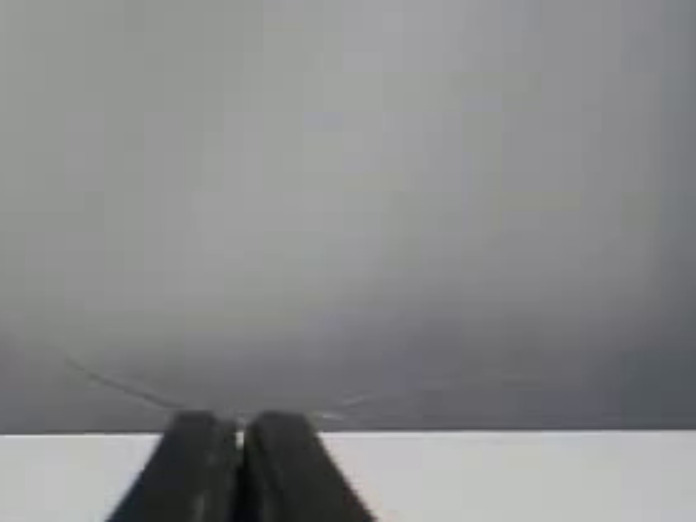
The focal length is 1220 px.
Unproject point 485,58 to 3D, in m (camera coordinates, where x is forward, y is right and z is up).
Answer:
(0.806, 0.089, 0.132)

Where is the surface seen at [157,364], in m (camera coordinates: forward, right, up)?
(0.875, -0.137, -0.074)

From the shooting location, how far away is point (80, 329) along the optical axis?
2.850 ft

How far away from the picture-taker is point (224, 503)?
0.316 feet

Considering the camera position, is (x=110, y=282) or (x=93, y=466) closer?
(x=93, y=466)

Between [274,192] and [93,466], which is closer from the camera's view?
[93,466]

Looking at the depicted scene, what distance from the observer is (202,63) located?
811 mm

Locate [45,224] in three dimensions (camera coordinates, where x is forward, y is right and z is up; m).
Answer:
(0.847, -0.213, 0.025)

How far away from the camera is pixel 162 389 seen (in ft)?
2.888

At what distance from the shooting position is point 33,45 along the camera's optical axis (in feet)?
2.654

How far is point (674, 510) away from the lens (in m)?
0.705

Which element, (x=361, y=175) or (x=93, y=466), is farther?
(x=361, y=175)

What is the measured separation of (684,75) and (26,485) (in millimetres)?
485

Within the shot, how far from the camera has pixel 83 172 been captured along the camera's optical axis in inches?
32.89

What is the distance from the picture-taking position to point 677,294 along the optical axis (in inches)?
33.61

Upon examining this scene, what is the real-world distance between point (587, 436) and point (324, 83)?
28.0 centimetres

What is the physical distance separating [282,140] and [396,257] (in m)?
0.113

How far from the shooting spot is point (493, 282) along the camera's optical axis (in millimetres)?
855

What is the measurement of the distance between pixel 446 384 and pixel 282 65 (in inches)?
9.96

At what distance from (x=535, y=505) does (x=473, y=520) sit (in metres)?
0.039

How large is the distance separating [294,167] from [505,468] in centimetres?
24.2
